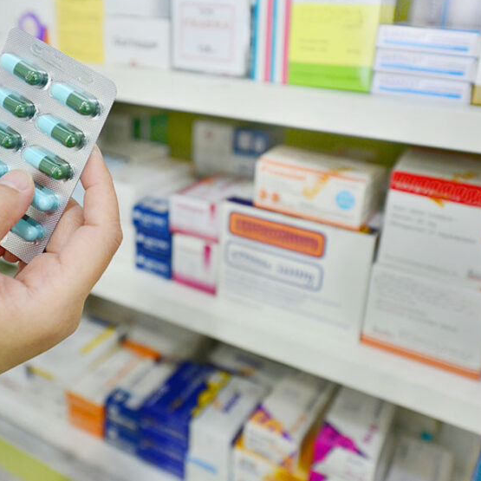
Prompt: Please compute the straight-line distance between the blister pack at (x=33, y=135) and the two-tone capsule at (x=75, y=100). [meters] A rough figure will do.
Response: approx. 0.03 meters

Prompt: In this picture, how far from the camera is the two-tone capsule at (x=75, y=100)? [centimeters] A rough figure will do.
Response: approx. 27 centimeters

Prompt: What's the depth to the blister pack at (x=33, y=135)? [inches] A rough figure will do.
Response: approx. 11 inches

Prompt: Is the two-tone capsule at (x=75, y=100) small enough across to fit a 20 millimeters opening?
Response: yes

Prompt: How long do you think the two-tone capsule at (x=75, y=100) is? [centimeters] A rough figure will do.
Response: approx. 2 centimeters

